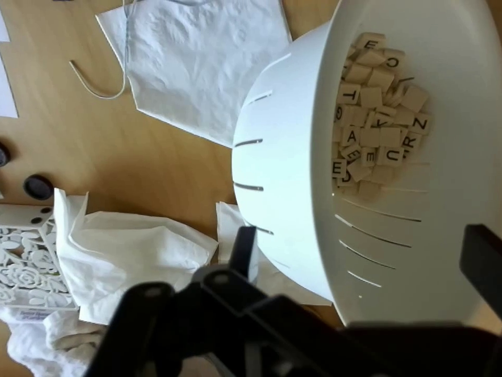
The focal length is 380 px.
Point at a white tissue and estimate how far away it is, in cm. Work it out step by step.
Location: (123, 250)
Edges: (106, 324), (137, 215)
Apparent span = √((137 − 106)² + (324 − 215)²) = 113 px
Actual span ≈ 14.2 cm
Depth = focal length × actual span ÷ apparent span = 380 × 14.2 ÷ 113 = 47.8 cm
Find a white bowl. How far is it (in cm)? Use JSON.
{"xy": [388, 281], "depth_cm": 32.2}
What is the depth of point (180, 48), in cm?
35.2
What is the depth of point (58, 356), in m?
0.54
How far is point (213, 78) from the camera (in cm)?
36.6
